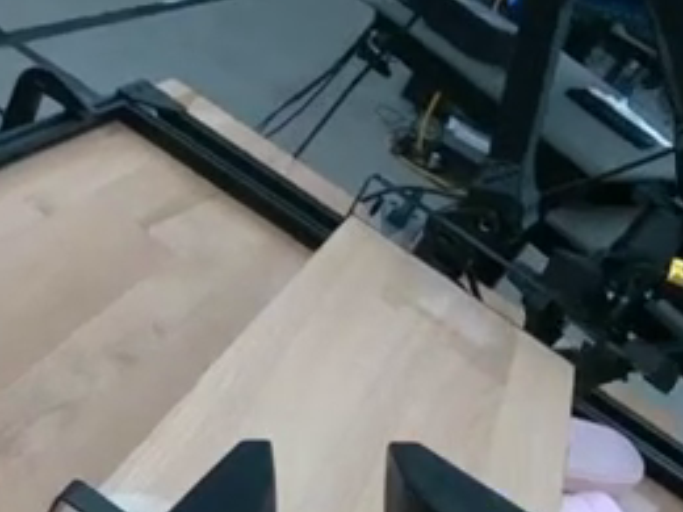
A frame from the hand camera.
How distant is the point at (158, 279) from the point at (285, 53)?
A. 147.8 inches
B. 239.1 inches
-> A. 147.8 inches
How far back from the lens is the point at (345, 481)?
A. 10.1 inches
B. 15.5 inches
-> B. 15.5 inches
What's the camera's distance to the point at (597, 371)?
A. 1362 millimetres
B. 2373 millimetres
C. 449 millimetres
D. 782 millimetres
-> D. 782 millimetres
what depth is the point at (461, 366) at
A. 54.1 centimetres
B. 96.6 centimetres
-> A. 54.1 centimetres
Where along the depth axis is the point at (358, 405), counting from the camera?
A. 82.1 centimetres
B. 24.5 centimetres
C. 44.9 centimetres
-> C. 44.9 centimetres
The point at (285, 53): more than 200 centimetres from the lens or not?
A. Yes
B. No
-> A. Yes
